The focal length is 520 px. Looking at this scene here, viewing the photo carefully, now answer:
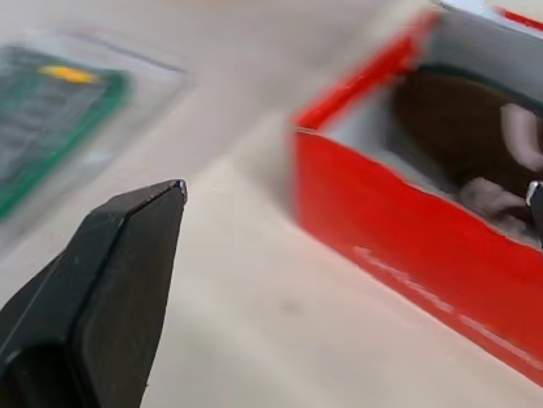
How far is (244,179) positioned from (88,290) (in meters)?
0.266

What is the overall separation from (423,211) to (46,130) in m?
0.246

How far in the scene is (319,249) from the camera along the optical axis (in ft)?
0.967

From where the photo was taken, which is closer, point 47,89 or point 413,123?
point 413,123

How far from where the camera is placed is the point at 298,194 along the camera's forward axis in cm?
27.8

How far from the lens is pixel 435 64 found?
28.9 cm

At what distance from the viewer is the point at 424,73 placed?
288mm

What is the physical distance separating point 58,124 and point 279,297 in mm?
186

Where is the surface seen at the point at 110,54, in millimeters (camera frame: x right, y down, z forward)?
(-133, -124, 430)

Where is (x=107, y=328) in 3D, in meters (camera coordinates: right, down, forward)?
(-0.021, 0.016, 0.068)

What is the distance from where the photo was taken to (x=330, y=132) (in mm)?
284

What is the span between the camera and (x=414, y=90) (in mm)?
289

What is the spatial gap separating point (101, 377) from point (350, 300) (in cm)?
21.9

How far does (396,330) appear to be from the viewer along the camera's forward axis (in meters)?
0.262

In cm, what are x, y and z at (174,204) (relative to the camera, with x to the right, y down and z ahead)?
(-1.8, 0.0, 10.0)

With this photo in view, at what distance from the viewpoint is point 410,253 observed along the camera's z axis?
241 millimetres

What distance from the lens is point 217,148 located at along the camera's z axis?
1.159ft

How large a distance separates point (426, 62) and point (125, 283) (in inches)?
11.44

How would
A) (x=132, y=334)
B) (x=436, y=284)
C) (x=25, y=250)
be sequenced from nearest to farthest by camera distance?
(x=132, y=334) < (x=436, y=284) < (x=25, y=250)

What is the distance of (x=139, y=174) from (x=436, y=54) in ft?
0.683

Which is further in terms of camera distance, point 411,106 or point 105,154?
point 105,154

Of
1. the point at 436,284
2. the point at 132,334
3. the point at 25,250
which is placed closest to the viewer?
the point at 132,334

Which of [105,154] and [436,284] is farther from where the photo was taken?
[105,154]
